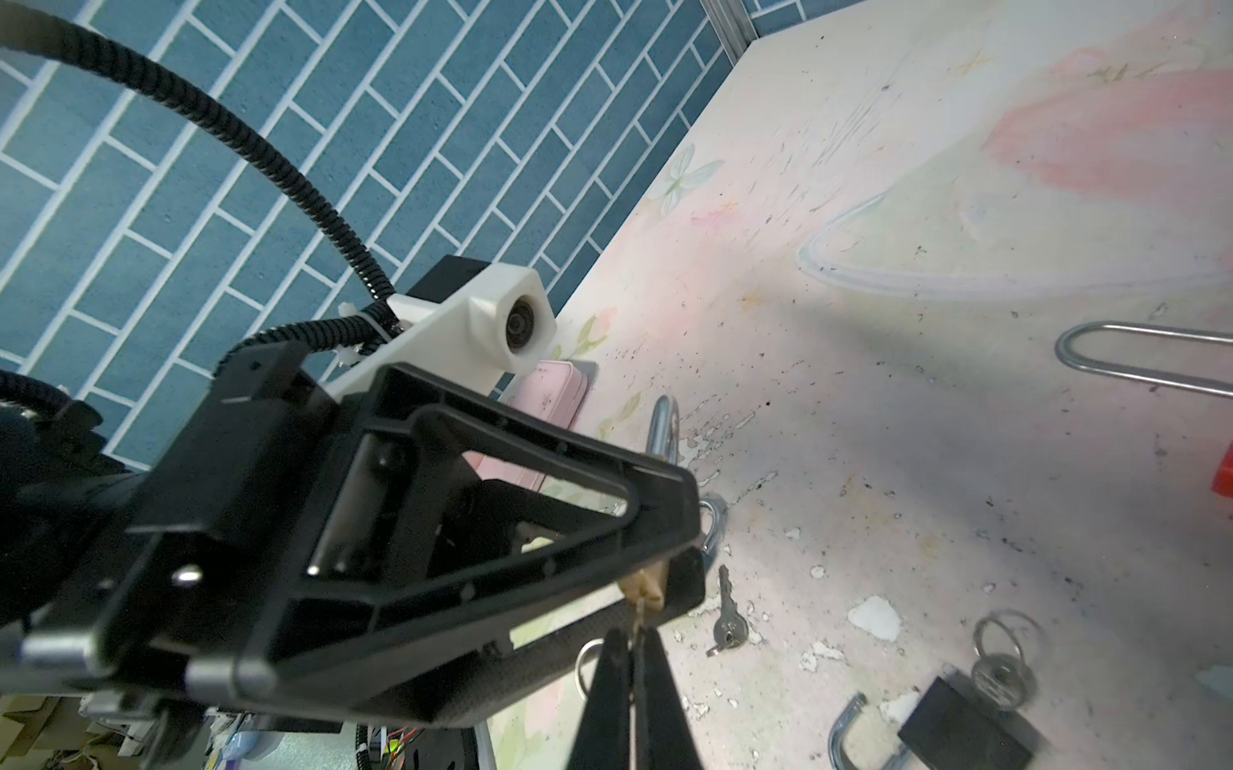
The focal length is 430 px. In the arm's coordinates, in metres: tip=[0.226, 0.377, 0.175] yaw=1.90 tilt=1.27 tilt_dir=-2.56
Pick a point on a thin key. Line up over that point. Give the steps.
Thin key: at (639, 611)
Going straight down, the gripper lands at: (622, 651)
Offset right in the picture ≈ -0.006 m, after correcting for the viewing angle (in raw pixels, the point is right of the landing spot)
Offset up in the picture ≈ 0.013 m
Picture right, in the arm's axes = (cos(yaw), sin(yaw)) = (cos(1.90), sin(1.90)) = (-0.323, 0.946)
Picture up, in the arm's axes = (-sin(yaw), cos(yaw)) = (-0.946, -0.323)
Move = offset right × picture right + offset up × picture up = -0.006 × (-0.323, 0.946) + 0.013 × (-0.946, -0.323) = (-0.010, -0.010) m
New position = tip + move = (0.226, 0.377) + (-0.010, -0.010) = (0.216, 0.367) m
Length of the move = √((-0.010)² + (-0.010)²) = 0.014 m
Lined up to begin with (within 0.02 m)? 0.014 < 0.02, so yes
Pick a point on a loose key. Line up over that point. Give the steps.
Loose key: at (727, 620)
Going straight down, the gripper lands at: (622, 651)
Offset right in the picture ≈ -0.053 m, after correcting for the viewing angle (in raw pixels, the point is right of the landing spot)
Offset up in the picture ≈ 0.051 m
Picture right, in the arm's axes = (cos(yaw), sin(yaw)) = (cos(1.90), sin(1.90)) = (-0.323, 0.946)
Picture up, in the arm's axes = (-sin(yaw), cos(yaw)) = (-0.946, -0.323)
Move = offset right × picture right + offset up × picture up = -0.053 × (-0.323, 0.946) + 0.051 × (-0.946, -0.323) = (-0.031, -0.067) m
New position = tip + move = (0.226, 0.377) + (-0.031, -0.067) = (0.195, 0.310) m
Length of the move = √((-0.031)² + (-0.067)²) = 0.074 m
Lined up to begin with (within 0.02 m)? 0.074 ≥ 0.02, so no
